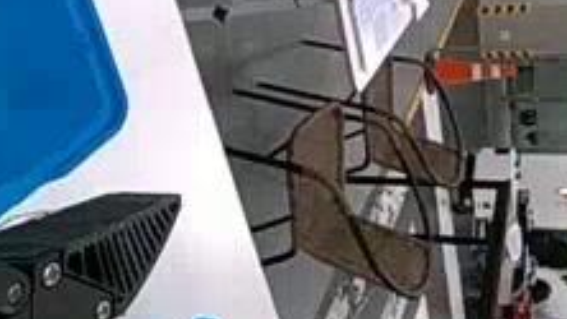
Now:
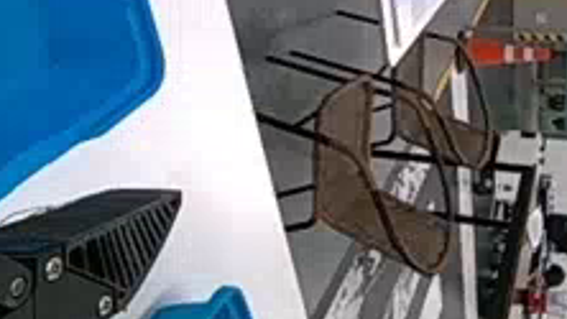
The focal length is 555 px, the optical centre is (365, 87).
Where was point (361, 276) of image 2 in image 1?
[347, 306]
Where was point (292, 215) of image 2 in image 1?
[270, 248]
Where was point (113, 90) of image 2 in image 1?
[76, 129]
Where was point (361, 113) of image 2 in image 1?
[333, 140]
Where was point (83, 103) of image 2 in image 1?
[45, 143]
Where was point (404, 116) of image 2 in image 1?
[376, 140]
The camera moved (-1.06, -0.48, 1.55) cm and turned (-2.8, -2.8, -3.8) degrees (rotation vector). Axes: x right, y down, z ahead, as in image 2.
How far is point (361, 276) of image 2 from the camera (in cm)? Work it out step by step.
Match in image 1: (347, 306)
Lens distortion: small
Without the rotation = (347, 306) rotated by (2.8, 2.8, 3.8) degrees = (361, 274)
Disparity in y = 274 − 276 = -2 px, too small to triangulate
Depth ≈ 315.6 cm
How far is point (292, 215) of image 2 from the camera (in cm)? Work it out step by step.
Match in image 1: (270, 248)
Lens distortion: small
Without the rotation = (270, 248) rotated by (2.8, 2.8, 3.8) degrees = (289, 212)
Disparity in x = 289 − 292 = -3 px, too small to triangulate
Depth ≈ 231.8 cm
